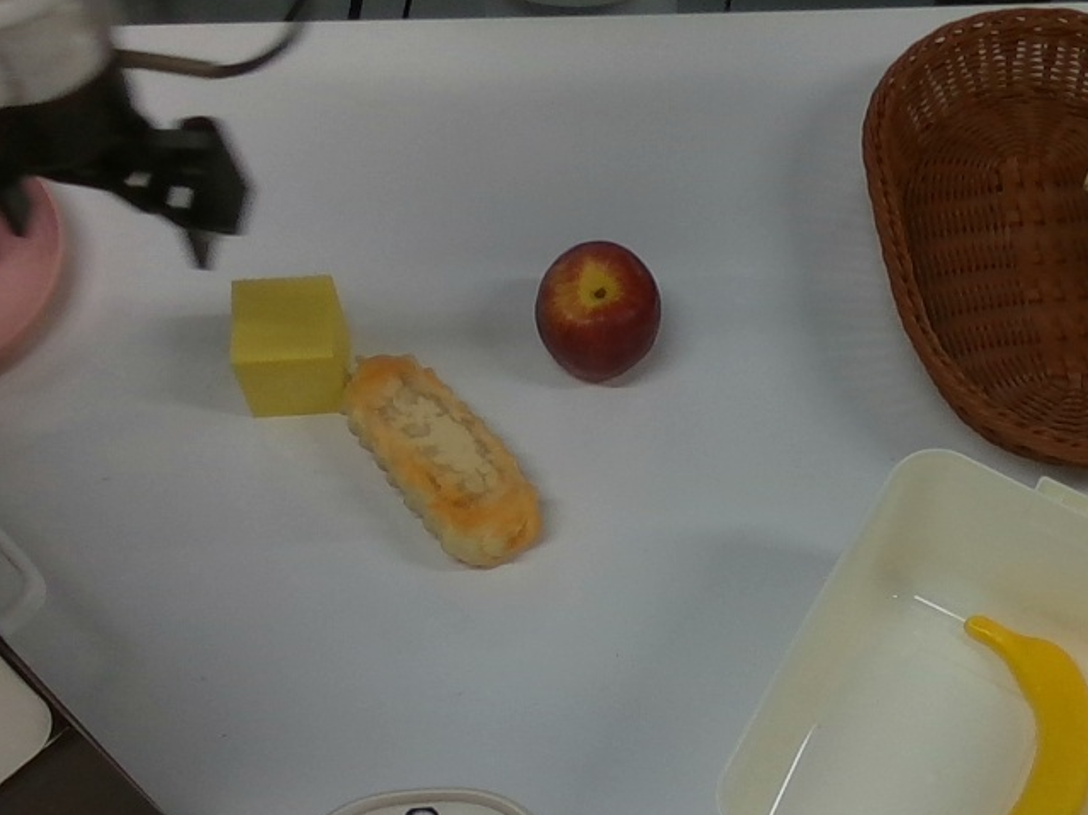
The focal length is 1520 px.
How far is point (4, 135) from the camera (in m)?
0.638
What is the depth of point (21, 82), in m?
0.593
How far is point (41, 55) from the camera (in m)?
0.583
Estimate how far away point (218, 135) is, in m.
0.691
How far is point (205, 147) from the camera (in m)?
0.685
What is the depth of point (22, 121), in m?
0.625
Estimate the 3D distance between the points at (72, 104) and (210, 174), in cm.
7.5
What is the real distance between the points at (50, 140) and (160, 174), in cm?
8.5
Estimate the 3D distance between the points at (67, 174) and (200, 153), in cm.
7.4
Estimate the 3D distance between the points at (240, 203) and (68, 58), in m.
0.144
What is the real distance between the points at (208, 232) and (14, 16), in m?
0.191
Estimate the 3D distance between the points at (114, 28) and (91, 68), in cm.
1.9
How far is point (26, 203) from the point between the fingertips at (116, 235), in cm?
4.5
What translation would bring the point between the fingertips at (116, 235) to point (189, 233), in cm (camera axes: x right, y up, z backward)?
4.9, -0.7, 3.4
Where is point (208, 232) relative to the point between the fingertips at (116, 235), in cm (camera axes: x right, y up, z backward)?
5.6, -0.5, 2.8
